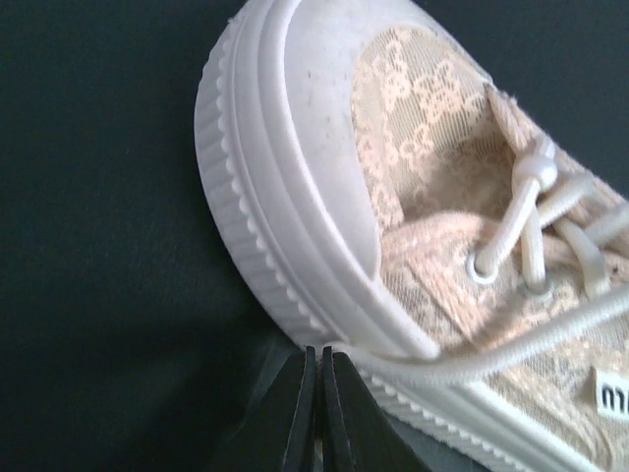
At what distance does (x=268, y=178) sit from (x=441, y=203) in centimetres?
5.2

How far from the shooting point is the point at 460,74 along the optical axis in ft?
0.362

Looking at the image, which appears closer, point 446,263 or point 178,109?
point 446,263

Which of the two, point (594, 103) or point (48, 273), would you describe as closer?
point (48, 273)

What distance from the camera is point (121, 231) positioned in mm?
107

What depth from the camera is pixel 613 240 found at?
9.9 centimetres

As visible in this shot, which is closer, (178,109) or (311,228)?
(311,228)

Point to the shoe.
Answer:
(294, 176)

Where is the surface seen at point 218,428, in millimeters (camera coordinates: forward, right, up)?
(105, -27, -52)

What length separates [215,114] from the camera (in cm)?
9.2

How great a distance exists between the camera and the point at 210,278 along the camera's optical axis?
0.114m

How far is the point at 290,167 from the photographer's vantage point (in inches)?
3.25

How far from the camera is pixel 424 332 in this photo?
8.9cm

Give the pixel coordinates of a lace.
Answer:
(511, 344)

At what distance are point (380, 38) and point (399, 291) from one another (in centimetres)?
6.6

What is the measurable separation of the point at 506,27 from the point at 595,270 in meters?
0.177

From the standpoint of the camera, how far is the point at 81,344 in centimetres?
9.7

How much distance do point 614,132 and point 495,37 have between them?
0.103 meters

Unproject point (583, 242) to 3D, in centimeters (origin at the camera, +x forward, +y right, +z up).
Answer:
(9.7, 6.8, -0.1)
